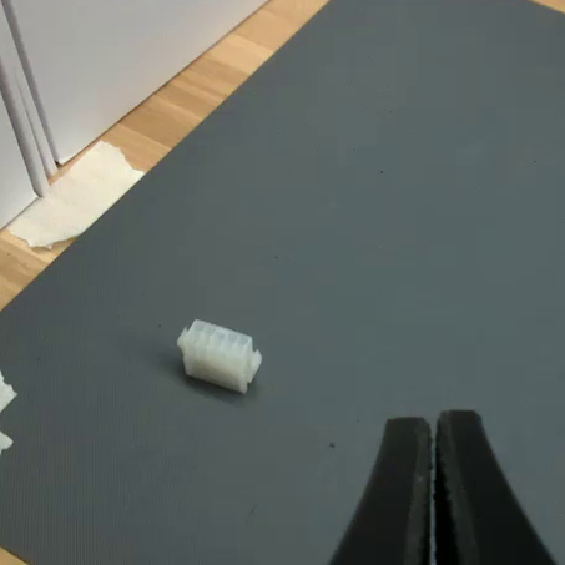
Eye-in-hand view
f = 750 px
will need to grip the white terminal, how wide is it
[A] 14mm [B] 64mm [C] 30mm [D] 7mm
C

